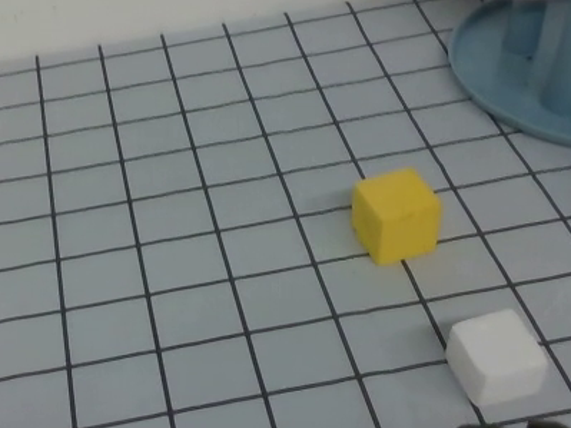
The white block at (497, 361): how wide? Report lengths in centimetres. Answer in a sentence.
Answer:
The span of the white block at (497, 361) from edge to edge is 4.1 cm.
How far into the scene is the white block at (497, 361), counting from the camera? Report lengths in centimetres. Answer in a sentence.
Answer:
The distance from the camera to the white block at (497, 361) is 41.1 cm.
